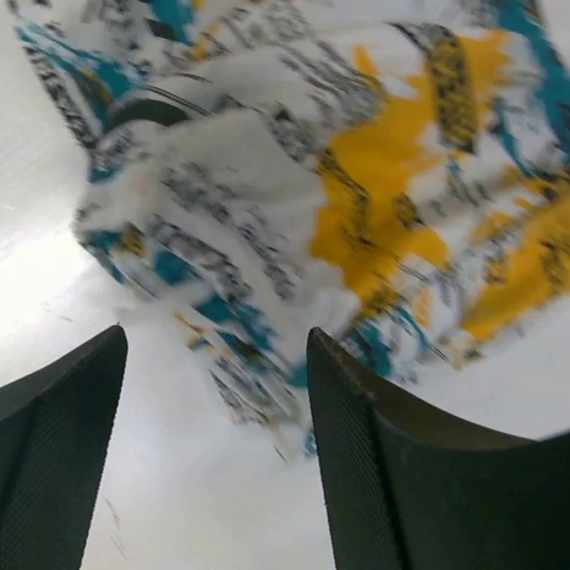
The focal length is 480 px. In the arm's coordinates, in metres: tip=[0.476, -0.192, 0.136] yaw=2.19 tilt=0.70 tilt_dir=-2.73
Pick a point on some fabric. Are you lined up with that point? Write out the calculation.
Fabric: pixel (328, 159)
Where the gripper would land if lowered straight down: (192, 286)
Gap right in the picture ≈ 0.062 m
Gap up in the picture ≈ 0.058 m
Picture right, in the arm's axes = (cos(yaw), sin(yaw)) = (cos(2.19), sin(2.19)) = (-0.580, 0.814)
Picture up, in the arm's axes = (-sin(yaw), cos(yaw)) = (-0.814, -0.580)
Move = gap right × picture right + gap up × picture up = 0.062 × (-0.580, 0.814) + 0.058 × (-0.814, -0.580) = (-0.083, 0.017) m
New position = tip + move = (0.476, -0.192) + (-0.083, 0.017) = (0.393, -0.175) m
Distance to move = √((-0.083)² + 0.017²) = 0.085 m
Lined up (within 0.02 m)? 0.085 ≥ 0.02, so no
